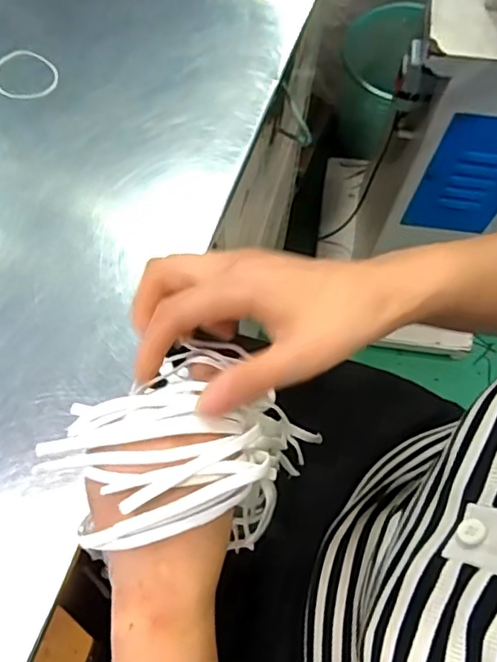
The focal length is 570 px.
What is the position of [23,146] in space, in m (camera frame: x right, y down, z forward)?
(-0.198, -0.154, 0.509)

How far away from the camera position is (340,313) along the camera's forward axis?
0.281 meters

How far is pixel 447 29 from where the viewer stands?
0.732m

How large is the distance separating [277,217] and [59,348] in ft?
1.353

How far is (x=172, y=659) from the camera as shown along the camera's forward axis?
25.9 centimetres

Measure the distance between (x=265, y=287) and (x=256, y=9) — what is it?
429 millimetres

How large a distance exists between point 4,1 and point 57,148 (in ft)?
0.591

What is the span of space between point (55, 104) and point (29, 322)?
21.4cm

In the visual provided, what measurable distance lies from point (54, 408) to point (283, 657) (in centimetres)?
25.5

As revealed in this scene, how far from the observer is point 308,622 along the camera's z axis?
41.1 cm

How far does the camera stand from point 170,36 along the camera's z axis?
56.7cm

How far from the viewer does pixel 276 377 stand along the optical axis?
10.61 inches

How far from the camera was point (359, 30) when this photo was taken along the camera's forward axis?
52.45 inches

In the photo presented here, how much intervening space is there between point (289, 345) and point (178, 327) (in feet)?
0.193

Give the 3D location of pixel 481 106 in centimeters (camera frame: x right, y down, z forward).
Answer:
(28.8, -27.3, 78.9)

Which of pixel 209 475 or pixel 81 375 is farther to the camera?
pixel 81 375

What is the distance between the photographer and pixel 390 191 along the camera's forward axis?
1212mm

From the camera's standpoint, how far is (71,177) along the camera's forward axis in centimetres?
49.7

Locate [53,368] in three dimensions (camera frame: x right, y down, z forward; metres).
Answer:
(-0.151, 0.033, 0.430)
